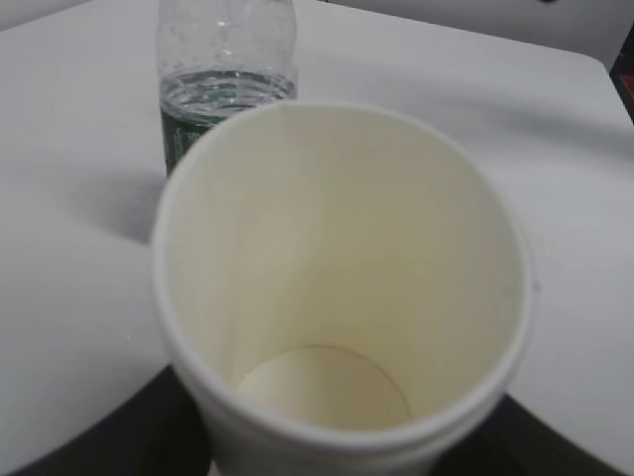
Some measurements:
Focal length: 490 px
Operator: 50 centimeters — is the spot at x=90, y=116 closer than that to the camera? Write 1 for yes and 0 for no.
Robot: 1
Operator: Find the distance between the spot at x=606, y=295 and the camera. In cm, please. Digits only.
Robot: 23.3
Operator: closest to cam between the spot at x=75, y=213 and the spot at x=169, y=128?
Robot: spot at x=169, y=128
